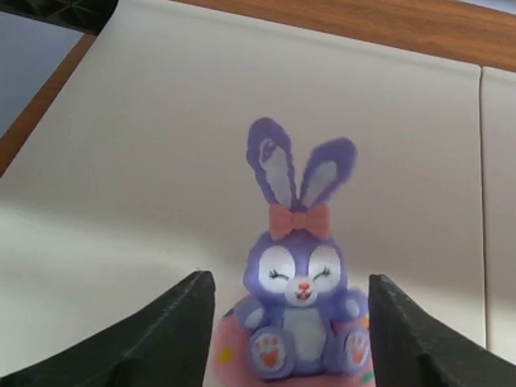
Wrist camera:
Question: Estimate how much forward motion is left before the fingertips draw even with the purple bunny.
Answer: 0.9 centimetres

